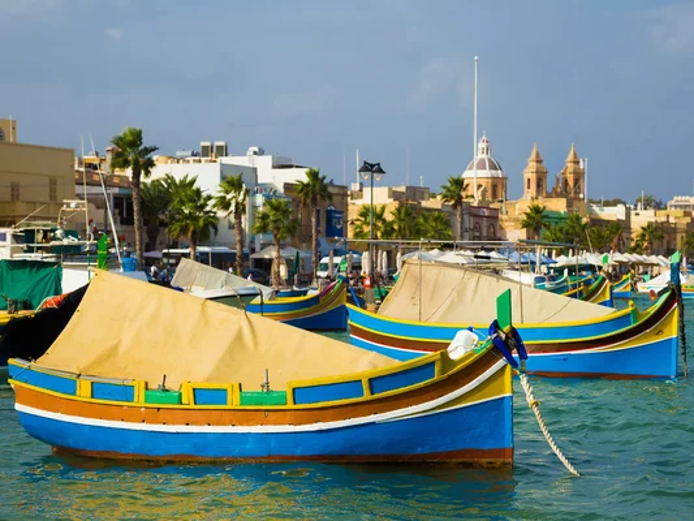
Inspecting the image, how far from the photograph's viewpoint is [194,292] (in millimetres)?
40538

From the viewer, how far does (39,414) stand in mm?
17230

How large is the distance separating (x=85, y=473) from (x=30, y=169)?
50.4 m

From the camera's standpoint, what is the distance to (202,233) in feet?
224

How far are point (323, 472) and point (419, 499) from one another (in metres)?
1.74

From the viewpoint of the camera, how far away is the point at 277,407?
51.1 ft

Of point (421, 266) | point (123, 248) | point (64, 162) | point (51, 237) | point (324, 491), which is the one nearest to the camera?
point (324, 491)

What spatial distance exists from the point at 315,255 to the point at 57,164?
58.9ft

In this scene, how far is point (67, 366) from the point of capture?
1773 centimetres

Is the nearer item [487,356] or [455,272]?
[487,356]

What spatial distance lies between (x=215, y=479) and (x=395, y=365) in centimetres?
313

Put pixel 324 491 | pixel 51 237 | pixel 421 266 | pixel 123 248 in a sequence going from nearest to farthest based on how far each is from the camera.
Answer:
pixel 324 491 → pixel 421 266 → pixel 51 237 → pixel 123 248

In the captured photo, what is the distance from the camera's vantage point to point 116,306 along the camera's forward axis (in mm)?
18265

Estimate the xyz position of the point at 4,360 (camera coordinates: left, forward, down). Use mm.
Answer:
(8712, 27321, 2535)

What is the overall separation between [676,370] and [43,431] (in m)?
16.8

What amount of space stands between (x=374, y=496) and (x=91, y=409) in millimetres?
4726

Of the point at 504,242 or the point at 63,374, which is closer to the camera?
the point at 63,374

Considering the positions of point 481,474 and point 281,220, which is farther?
point 281,220

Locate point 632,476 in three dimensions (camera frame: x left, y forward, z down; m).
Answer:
(-4.39, 16.43, 3.32)

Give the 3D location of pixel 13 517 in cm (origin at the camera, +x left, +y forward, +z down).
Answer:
(453, 1458, 349)

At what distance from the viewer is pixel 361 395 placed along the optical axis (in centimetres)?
1552

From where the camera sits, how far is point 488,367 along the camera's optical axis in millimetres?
15477

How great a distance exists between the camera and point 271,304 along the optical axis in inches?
1736
